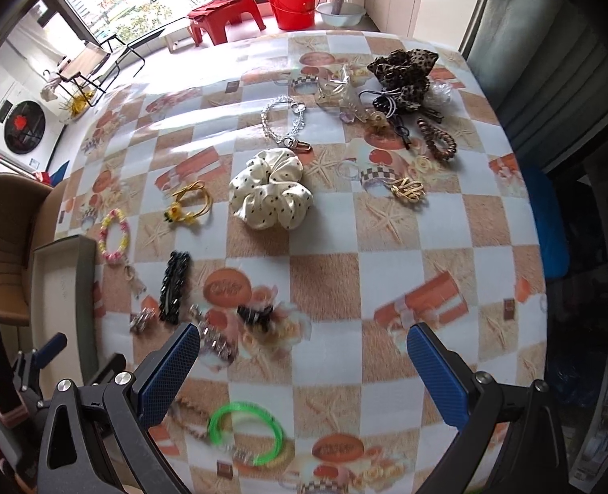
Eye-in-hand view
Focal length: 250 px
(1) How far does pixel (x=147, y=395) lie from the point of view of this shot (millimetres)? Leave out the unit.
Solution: 61
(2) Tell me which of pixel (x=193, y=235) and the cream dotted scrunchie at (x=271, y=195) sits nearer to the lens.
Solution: cream dotted scrunchie at (x=271, y=195)
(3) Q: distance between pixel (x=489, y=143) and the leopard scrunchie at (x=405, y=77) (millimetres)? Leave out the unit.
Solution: 149
